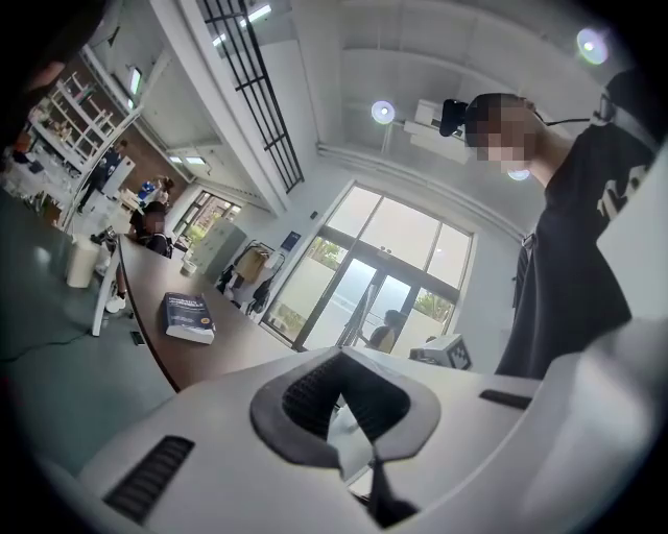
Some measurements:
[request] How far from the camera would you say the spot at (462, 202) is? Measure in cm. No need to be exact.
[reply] 298
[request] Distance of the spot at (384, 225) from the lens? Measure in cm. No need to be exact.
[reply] 362
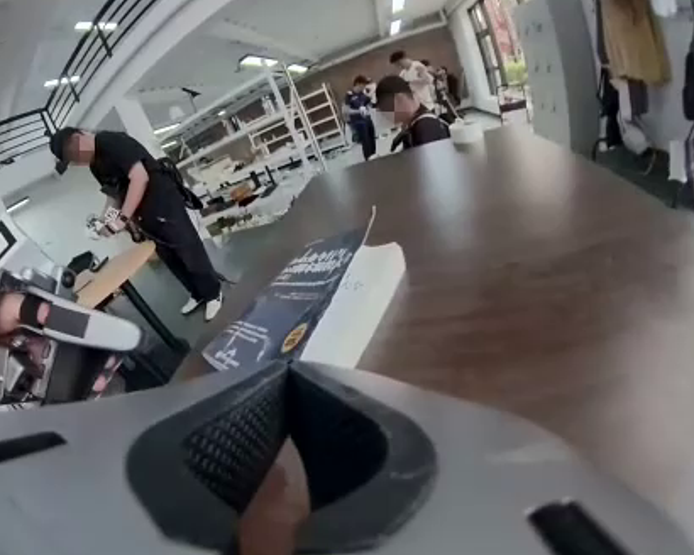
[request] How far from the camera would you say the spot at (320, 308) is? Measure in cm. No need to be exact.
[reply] 25
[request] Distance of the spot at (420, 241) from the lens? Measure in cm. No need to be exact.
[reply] 44
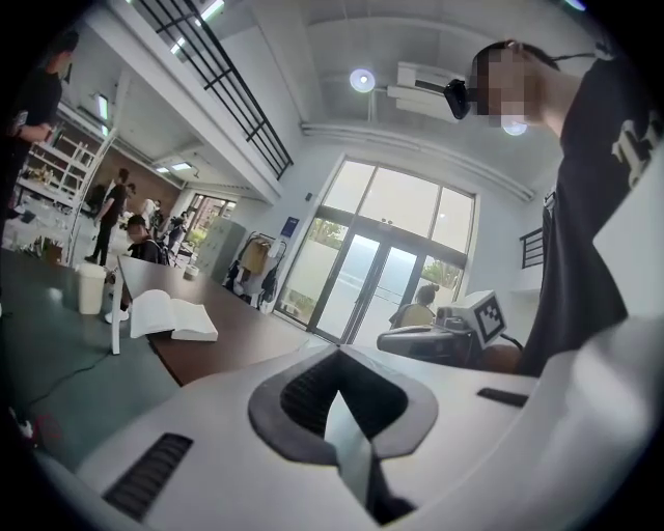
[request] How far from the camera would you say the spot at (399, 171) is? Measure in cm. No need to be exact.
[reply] 337
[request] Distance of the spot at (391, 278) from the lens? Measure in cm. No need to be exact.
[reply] 302
